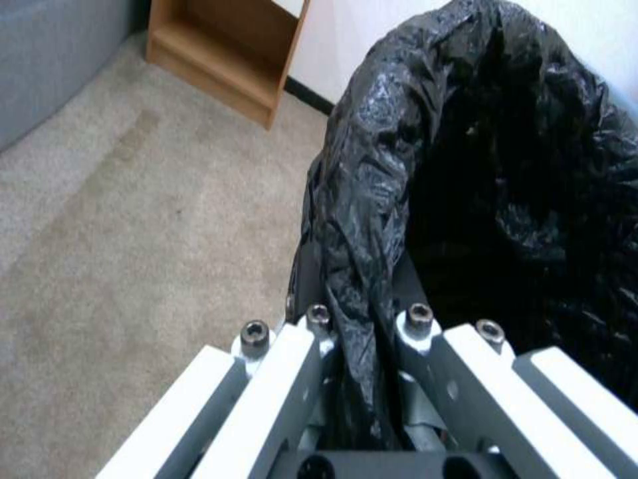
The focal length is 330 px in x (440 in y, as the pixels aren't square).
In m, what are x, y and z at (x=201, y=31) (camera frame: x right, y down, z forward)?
(-0.396, -0.513, 1.080)

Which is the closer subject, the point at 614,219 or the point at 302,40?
the point at 614,219

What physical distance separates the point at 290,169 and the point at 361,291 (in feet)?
2.96

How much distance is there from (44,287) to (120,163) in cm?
26.3

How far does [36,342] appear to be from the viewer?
1.399 feet

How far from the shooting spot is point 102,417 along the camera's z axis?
0.41 m

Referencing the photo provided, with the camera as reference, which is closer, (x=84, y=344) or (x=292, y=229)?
(x=84, y=344)

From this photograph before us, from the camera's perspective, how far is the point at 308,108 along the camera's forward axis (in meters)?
1.32

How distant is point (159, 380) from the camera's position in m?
0.47

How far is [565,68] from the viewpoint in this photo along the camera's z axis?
160 mm

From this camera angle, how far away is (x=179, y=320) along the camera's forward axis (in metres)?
0.53

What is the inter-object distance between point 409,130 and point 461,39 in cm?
5.1

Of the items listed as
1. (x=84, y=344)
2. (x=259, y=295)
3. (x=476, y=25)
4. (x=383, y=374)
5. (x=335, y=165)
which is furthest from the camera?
(x=259, y=295)

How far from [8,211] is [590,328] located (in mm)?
728

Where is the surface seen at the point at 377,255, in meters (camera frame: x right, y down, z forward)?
(0.017, 0.004, 0.099)

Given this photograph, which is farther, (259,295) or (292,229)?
(292,229)

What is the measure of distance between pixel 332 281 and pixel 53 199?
2.124 feet

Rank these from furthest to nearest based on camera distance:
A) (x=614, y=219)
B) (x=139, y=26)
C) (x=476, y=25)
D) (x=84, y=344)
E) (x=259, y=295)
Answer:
(x=139, y=26)
(x=259, y=295)
(x=84, y=344)
(x=614, y=219)
(x=476, y=25)

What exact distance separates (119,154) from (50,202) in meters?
0.17

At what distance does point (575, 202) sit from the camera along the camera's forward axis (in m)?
0.20

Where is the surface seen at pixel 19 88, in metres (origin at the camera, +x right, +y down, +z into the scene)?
(-0.509, -0.187, 0.545)

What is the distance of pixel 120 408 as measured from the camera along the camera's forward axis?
428mm

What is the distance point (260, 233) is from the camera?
750 mm
